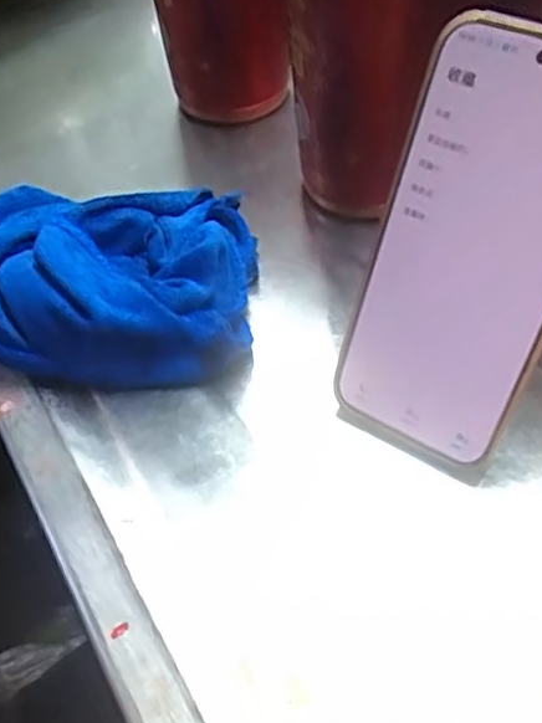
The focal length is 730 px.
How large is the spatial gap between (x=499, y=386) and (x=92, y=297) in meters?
0.175

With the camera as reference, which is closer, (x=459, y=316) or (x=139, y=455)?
(x=459, y=316)

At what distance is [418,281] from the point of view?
0.287 meters

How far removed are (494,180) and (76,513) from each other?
0.680 feet

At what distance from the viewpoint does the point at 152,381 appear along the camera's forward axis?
0.343 m

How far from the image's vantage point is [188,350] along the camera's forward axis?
334 millimetres

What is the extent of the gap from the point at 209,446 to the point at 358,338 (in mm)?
81

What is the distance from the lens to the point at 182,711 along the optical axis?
0.243m

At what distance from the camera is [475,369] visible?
11.12 inches

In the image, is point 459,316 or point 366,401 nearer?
point 459,316

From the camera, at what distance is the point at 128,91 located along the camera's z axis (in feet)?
2.113

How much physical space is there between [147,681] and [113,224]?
8.66 inches

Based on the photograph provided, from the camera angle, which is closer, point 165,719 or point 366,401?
point 165,719

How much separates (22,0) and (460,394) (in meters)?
0.506

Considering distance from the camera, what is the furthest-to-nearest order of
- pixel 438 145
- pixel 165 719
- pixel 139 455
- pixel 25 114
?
pixel 25 114, pixel 139 455, pixel 438 145, pixel 165 719

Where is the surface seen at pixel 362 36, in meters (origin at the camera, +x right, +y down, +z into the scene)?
(0.041, -0.143, 0.336)

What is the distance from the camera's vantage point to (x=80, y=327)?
32.3 cm

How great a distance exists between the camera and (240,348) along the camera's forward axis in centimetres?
33.4

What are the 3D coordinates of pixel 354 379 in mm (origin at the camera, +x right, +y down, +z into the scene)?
(36, 8, 314)

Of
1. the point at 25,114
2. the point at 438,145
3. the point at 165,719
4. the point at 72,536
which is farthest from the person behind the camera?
the point at 25,114

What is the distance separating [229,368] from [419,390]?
9.0 cm

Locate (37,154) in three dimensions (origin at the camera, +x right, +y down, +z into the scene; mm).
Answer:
(-210, -185, 683)

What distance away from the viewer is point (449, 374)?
0.290m
